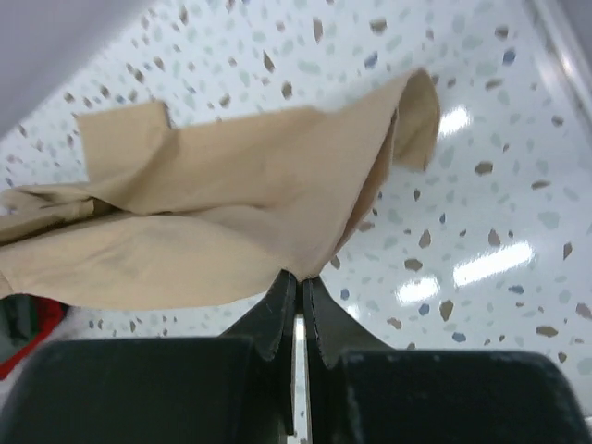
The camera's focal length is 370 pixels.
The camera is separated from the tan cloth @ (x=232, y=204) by 473 millimeters.
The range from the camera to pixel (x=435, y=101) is 400 millimeters.
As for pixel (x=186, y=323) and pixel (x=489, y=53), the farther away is pixel (x=186, y=323).
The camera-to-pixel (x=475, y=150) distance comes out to 404 millimeters.
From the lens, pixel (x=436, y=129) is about 404 millimeters away.
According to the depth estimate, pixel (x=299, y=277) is 125 millimeters from the camera.
